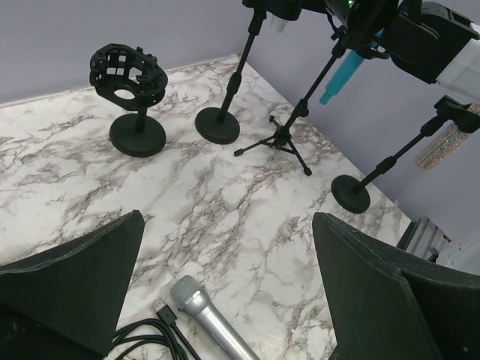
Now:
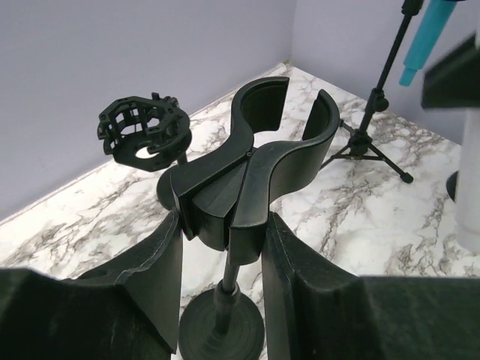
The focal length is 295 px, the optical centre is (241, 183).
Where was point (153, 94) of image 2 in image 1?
[138, 48]
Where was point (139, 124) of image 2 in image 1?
[121, 69]
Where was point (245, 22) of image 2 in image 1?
[216, 10]
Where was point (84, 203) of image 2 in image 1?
[34, 124]
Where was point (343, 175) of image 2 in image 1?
[264, 158]
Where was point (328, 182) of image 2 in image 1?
[252, 160]
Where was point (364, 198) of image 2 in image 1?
[275, 178]
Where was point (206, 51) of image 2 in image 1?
[178, 22]
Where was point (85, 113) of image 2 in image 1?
[55, 40]
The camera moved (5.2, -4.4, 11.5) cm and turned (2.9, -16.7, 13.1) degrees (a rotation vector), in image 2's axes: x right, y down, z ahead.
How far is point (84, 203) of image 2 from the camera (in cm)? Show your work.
Same point in image 1: (34, 124)
Lens distortion: small
With the camera's turn undone = (34, 124) rotated by (-2.9, 16.7, -13.1) degrees = (138, 179)
Parallax in x = 138 - 84 = 54 px
Pixels from centre = 138 - 241 = -103 px
Depth = (focal length * move right - pixels from centre * move ahead) / parallax = (295 * 5.2 - (-103) * 11.5) / 54 = (1534 - (-1184.5)) / 54 = 2718.5 / 54 = 50.3 cm
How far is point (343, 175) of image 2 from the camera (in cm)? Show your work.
Same point in image 1: (264, 158)
Lens distortion: small
With the camera's turn undone = (264, 158) rotated by (-2.9, 16.7, -13.1) degrees = (349, 157)
Parallax in y = 157 - 175 = -18 px
Pixels from centre = 157 - 183 = -26 px
Depth = (focal length * move down - pixels from centre * move ahead) / parallax = (295 * (-4.4) - (-26) * 11.5) / (-18) = (-1298 - (-299)) / (-18) = -999 / (-18) = 55.5 cm
